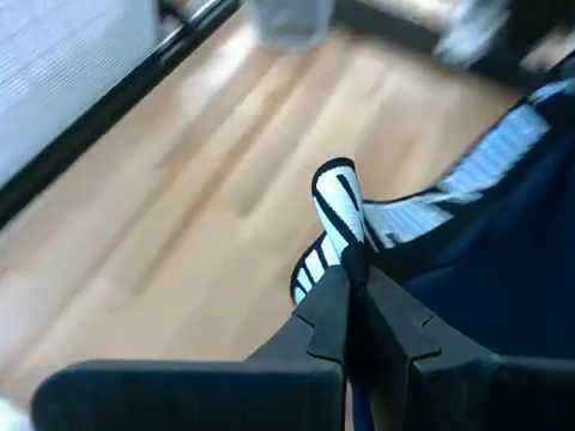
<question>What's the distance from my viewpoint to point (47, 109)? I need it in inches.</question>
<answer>Somewhere near 15 in.</answer>
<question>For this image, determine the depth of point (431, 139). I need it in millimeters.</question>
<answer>Somewhere near 453 mm.</answer>
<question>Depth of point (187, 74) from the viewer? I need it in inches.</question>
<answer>The camera is 19 in from point (187, 74).</answer>
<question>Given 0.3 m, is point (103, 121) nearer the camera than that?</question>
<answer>No.</answer>
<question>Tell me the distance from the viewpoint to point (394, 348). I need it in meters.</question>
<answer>Close to 0.07 m.</answer>
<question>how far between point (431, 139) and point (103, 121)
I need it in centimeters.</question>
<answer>It's about 37 cm.</answer>
